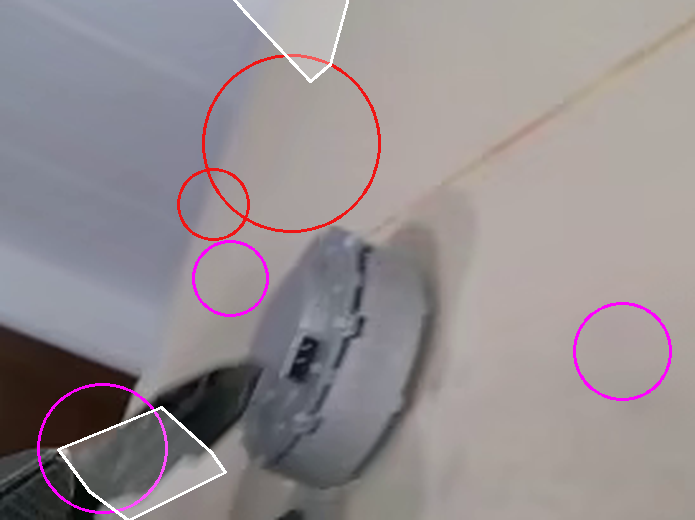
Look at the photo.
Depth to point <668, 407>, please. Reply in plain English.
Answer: Judging by eye, point <668, 407> is 203 mm from the camera.
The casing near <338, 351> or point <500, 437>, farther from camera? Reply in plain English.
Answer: Depth comparison of the casing near <338, 351> and point <500, 437>: the farther is the casing near <338, 351>.
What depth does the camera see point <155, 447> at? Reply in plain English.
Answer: In this image, the depth of point <155, 447> is roughly 313 mm.
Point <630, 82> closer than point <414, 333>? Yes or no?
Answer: Yes.
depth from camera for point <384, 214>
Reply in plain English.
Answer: The range from the camera to point <384, 214> is 398 mm.
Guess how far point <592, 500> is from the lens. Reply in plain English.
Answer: Point <592, 500> has a depth from the camera of 213 mm.
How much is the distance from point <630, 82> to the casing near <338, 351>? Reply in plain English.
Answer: Point <630, 82> and the casing near <338, 351> are 115 mm apart.
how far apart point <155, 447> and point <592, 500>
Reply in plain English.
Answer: Point <155, 447> and point <592, 500> sit about 152 mm from each other.
